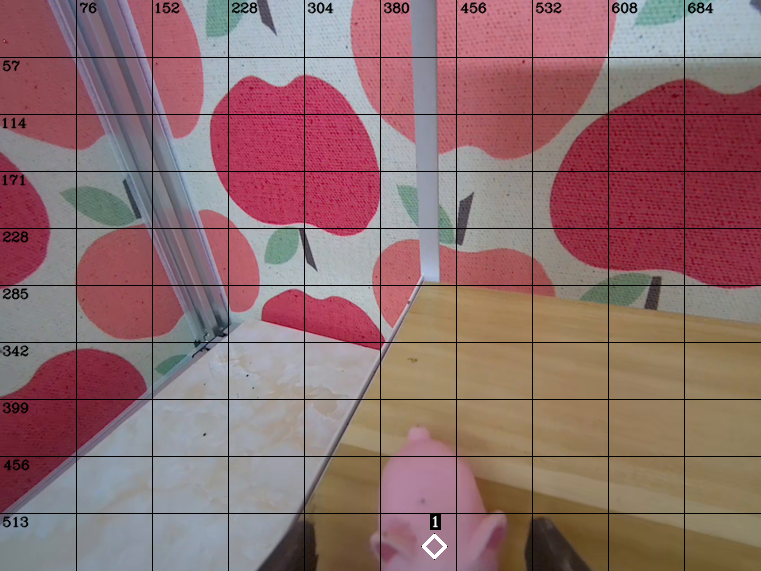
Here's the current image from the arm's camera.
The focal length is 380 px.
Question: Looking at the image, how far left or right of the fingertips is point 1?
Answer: right by 4 mm

